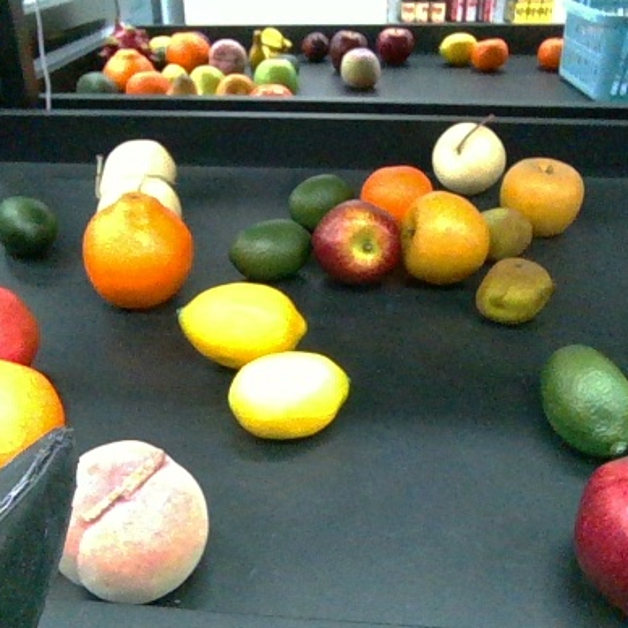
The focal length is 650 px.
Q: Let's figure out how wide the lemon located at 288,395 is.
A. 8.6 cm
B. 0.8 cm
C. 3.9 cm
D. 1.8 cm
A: A.
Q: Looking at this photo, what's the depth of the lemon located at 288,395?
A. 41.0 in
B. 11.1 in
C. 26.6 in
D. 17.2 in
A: D.
